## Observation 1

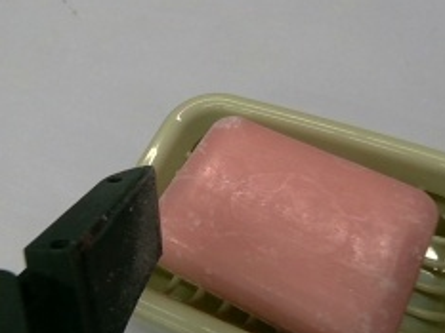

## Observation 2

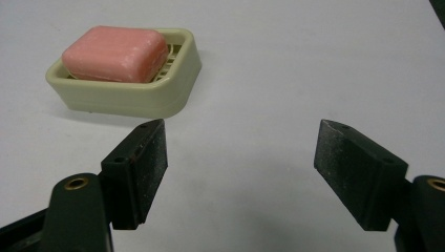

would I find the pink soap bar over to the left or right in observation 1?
right
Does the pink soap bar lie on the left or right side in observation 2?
left
